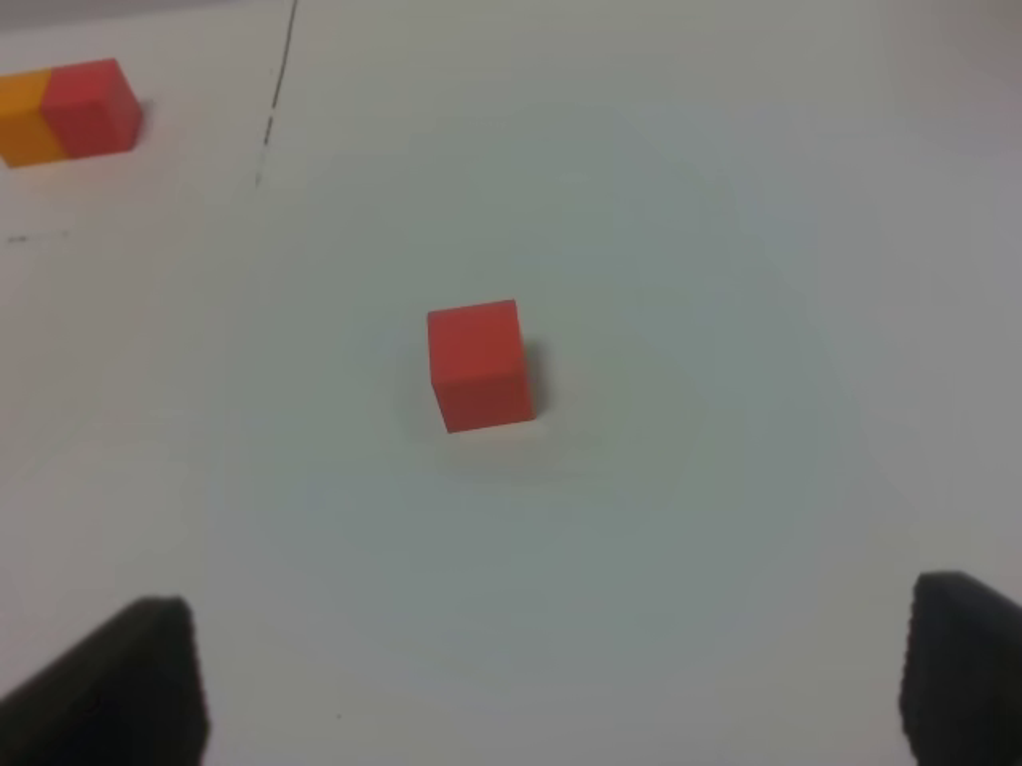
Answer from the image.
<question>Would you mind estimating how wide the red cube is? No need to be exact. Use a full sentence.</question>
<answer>Edge to edge, the red cube spans 39 mm.</answer>
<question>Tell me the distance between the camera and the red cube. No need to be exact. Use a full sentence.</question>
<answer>From the viewpoint of this photo, the red cube is 391 mm away.</answer>
